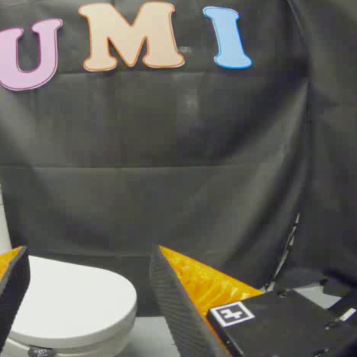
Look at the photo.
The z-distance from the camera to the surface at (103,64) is 0.690 m.
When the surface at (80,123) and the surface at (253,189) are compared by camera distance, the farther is the surface at (253,189).
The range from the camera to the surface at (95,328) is 0.340 m.
